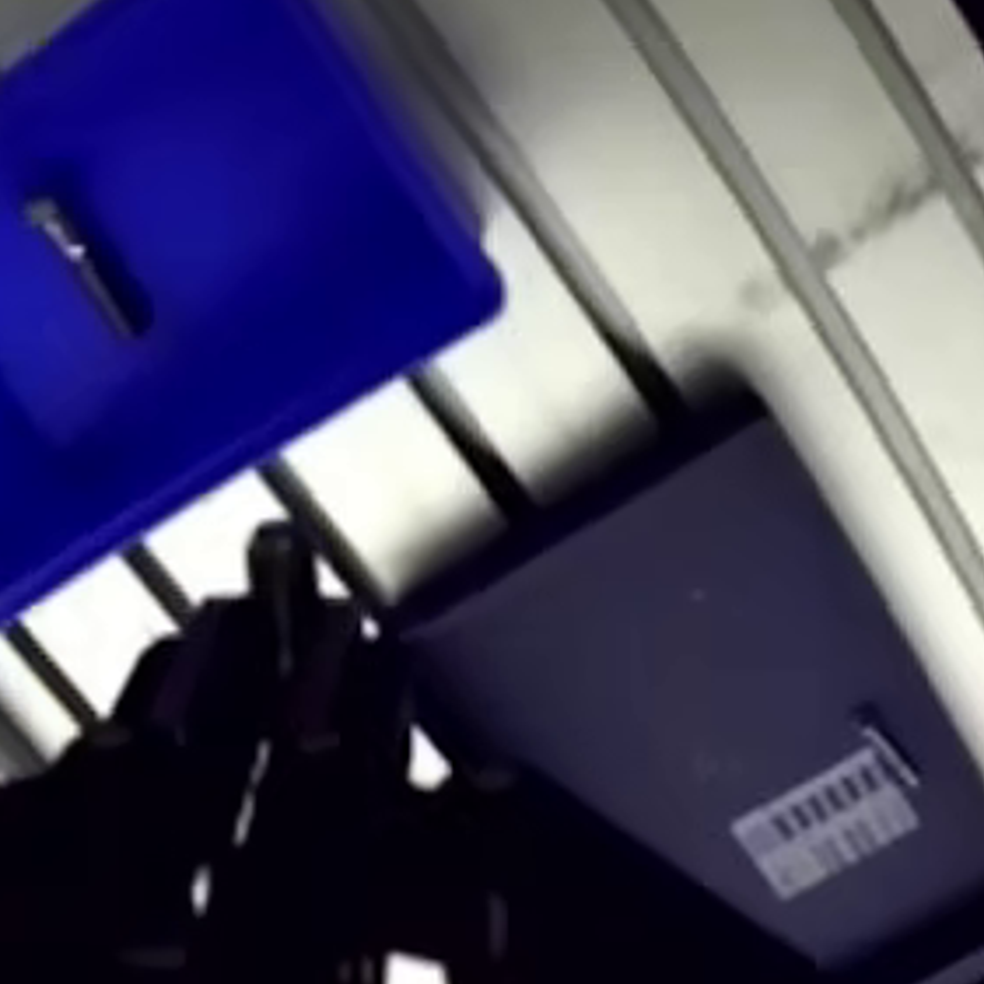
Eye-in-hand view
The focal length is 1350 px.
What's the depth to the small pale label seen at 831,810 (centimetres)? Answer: about 40 centimetres
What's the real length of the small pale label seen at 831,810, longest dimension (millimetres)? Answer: about 51 millimetres
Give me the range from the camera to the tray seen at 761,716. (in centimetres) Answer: about 39 centimetres
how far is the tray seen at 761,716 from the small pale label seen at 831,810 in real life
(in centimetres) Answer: about 4 centimetres
